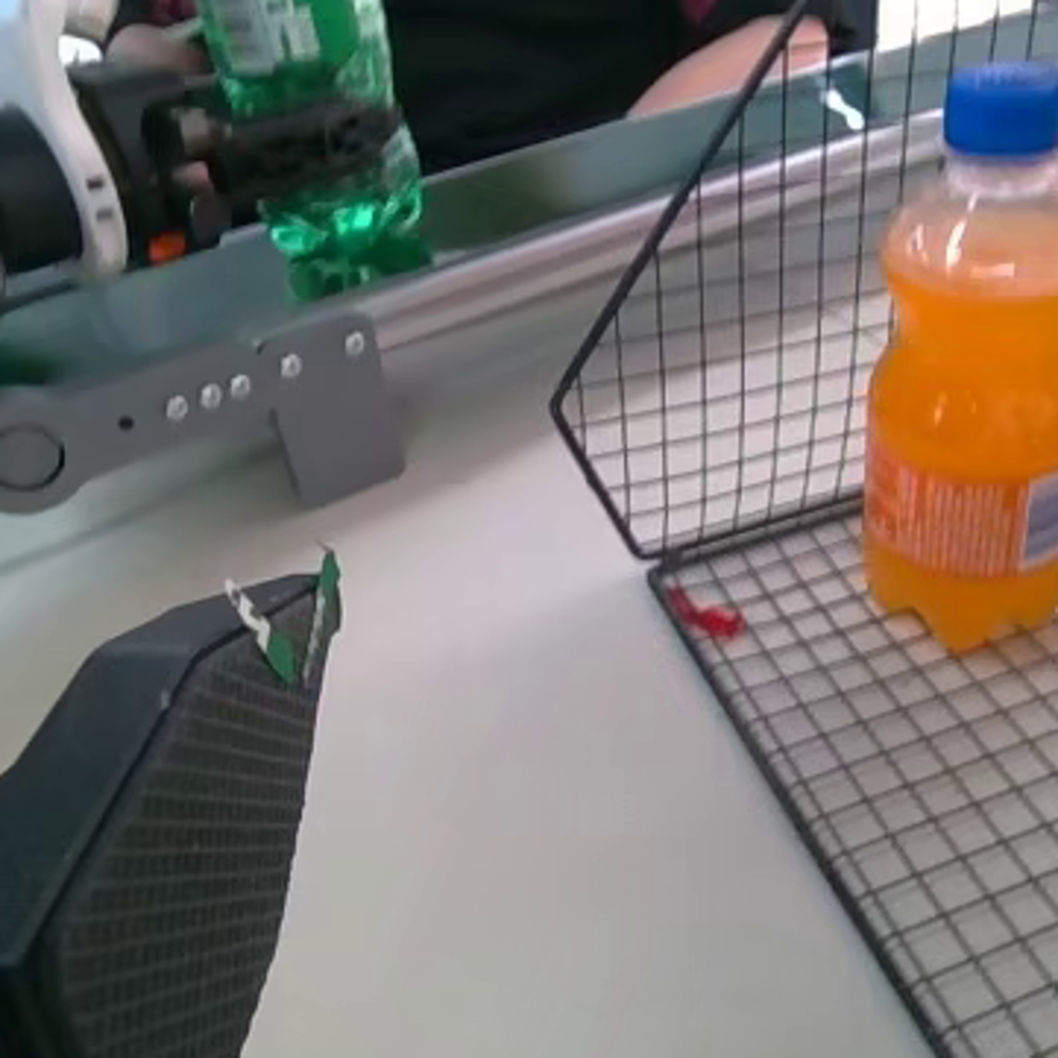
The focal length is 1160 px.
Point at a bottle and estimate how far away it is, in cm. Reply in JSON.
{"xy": [1000, 253], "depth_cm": 27.4}
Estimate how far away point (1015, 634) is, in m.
0.34
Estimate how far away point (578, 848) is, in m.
0.30
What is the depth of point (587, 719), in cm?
33.4
